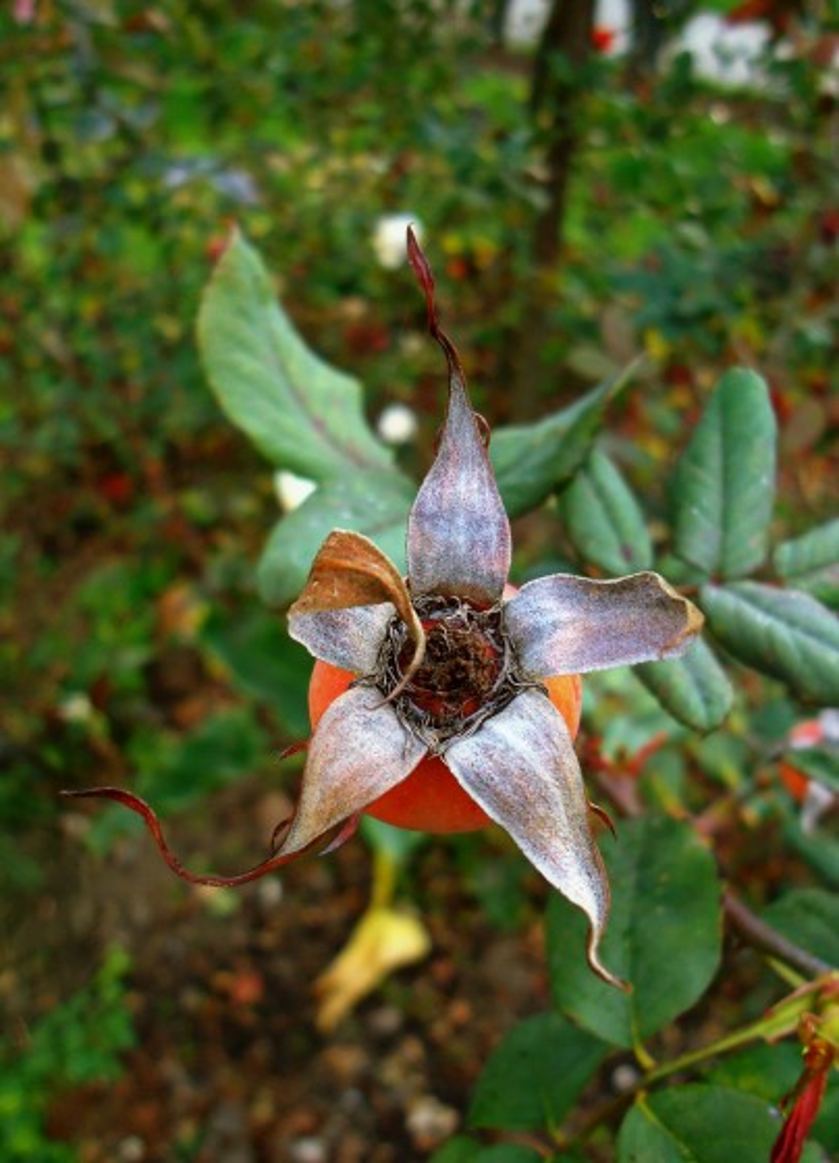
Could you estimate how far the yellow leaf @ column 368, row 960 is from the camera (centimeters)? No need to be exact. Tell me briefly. The yellow leaf @ column 368, row 960 sits 33 centimeters from the camera.
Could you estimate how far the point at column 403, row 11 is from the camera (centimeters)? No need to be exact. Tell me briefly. The point at column 403, row 11 sits 29 centimeters from the camera.
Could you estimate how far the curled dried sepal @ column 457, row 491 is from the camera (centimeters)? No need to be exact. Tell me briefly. The curled dried sepal @ column 457, row 491 sits 14 centimeters from the camera.
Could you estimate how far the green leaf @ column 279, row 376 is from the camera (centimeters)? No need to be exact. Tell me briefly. The green leaf @ column 279, row 376 sits 18 centimeters from the camera.
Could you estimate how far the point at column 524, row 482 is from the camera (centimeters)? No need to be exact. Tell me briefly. The point at column 524, row 482 sits 17 centimeters from the camera.
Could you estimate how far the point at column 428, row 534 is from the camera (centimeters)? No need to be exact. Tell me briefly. The point at column 428, row 534 sits 14 centimeters from the camera.
